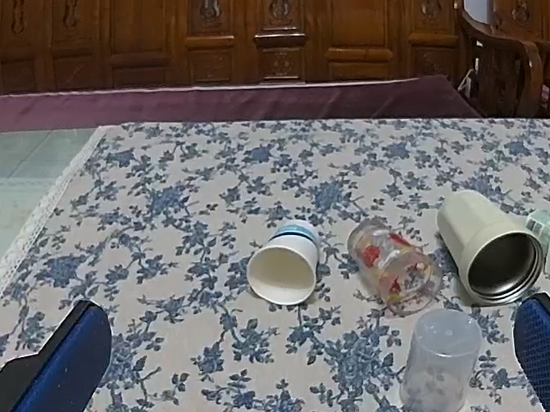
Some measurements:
- Can you estimate how wide the small white cup at 280,270 actually is in m? Roughly is fine.
= 0.07
- Distance of the small white cup at 280,270 from the lens in m? Roughly is fine.
= 0.50
